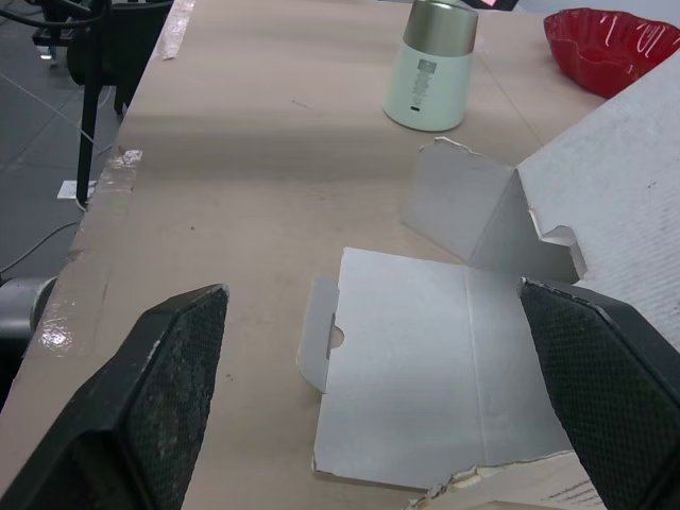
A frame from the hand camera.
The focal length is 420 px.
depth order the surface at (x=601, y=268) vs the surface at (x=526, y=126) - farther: surface at (x=526, y=126)
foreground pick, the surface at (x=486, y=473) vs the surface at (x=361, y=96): surface at (x=486, y=473)
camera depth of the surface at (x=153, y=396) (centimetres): 6.3
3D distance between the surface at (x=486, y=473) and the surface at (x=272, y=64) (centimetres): 45.7
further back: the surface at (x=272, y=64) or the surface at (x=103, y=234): surface at (x=272, y=64)
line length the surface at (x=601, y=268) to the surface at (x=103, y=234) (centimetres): 28.3
